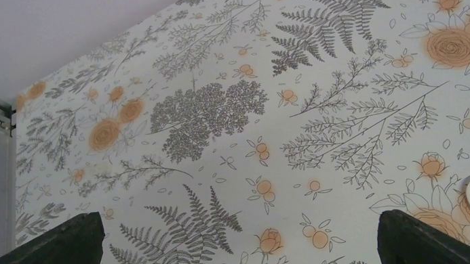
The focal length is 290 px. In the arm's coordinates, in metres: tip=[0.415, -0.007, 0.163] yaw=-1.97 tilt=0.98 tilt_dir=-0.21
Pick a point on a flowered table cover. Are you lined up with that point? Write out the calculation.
Flowered table cover: pixel (296, 107)
Spot straight below the gripper: (293, 262)
Gap right in the picture ≈ 0.017 m
Gap up in the picture ≈ 0.134 m
Picture right, in the arm's axes = (cos(yaw), sin(yaw)) = (cos(-1.97), sin(-1.97)) = (-0.389, -0.921)
Picture up, in the arm's axes = (-sin(yaw), cos(yaw)) = (0.921, -0.389)
Move = gap right × picture right + gap up × picture up = 0.017 × (-0.389, -0.921) + 0.134 × (0.921, -0.389) = (0.117, -0.068) m
Goal = tip + move = (0.415, -0.007) + (0.117, -0.068) = (0.532, -0.075) m
Distance to move = √(0.117² + (-0.068)²) = 0.135 m
Lined up (within 0.02 m)? 0.135 ≥ 0.02, so no
